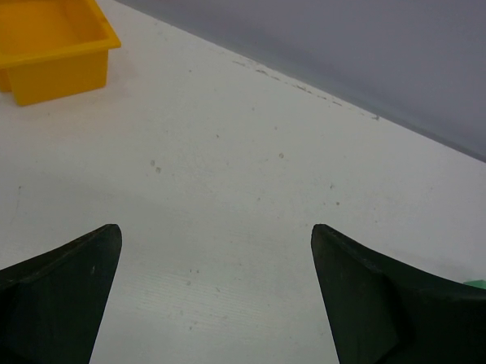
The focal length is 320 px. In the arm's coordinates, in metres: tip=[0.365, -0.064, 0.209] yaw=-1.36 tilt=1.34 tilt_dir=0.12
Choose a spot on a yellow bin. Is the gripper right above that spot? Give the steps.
Yellow bin: pixel (59, 81)
Where the gripper would land: (150, 308)
Error right in the image ≈ -0.133 m
Error up in the image ≈ 0.229 m
Image right, in the arm's axes = (cos(yaw), sin(yaw)) = (cos(-1.36), sin(-1.36)) = (0.209, -0.978)
Image up, in the arm's axes = (-sin(yaw), cos(yaw)) = (0.978, 0.209)
Move = error right × image right + error up × image up = -0.133 × (0.209, -0.978) + 0.229 × (0.978, 0.209) = (0.196, 0.178) m
Goal = tip + move = (0.365, -0.064) + (0.196, 0.178) = (0.561, 0.114) m
Distance to move = √(0.196² + 0.178²) = 0.265 m
Lined up (within 0.02 m)? 0.265 ≥ 0.02, so no
